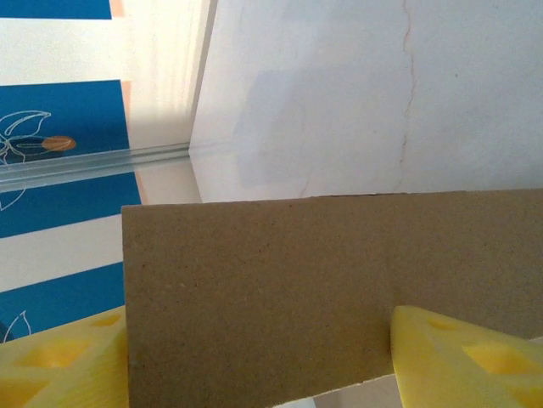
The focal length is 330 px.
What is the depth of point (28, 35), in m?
0.433
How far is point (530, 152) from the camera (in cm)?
13.6
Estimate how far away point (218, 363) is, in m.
0.079
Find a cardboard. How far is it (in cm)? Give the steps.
Position in the image: (260, 303)
Endpoints: (332, 197), (340, 387)
Span in the image = √((340 − 332)² + (387 − 197)²) = 190 px
Actual span ≈ 5.1 cm
Distance = focal length × actual span ÷ span in the image = 330 × 5.1 ÷ 190 = 8.9 cm
